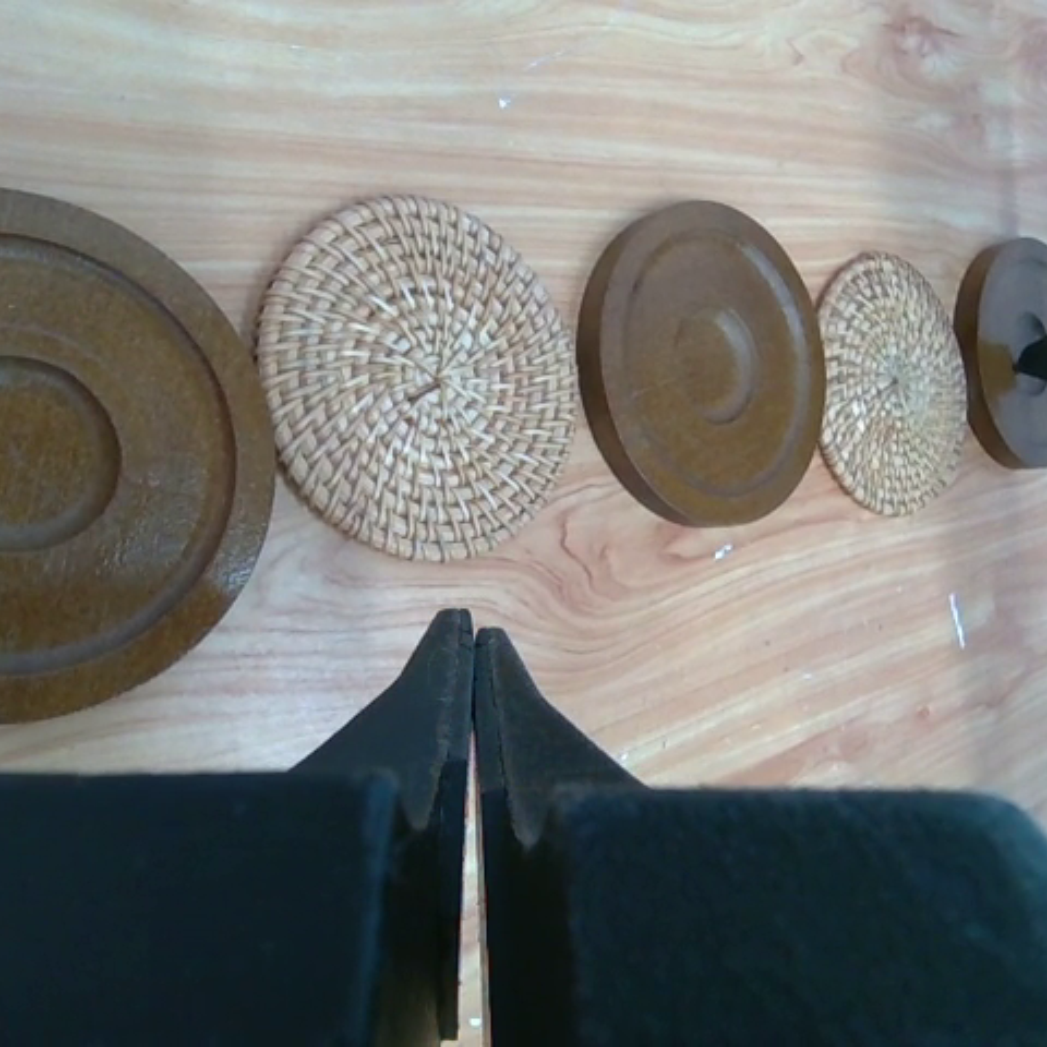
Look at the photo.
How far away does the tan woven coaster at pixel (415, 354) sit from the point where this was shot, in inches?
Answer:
approximately 9.0 in
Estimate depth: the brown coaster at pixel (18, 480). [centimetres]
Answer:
approximately 17.7 cm
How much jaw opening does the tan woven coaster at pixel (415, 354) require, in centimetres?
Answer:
approximately 9.7 cm
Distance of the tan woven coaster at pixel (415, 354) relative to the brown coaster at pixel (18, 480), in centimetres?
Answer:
approximately 10.2 cm
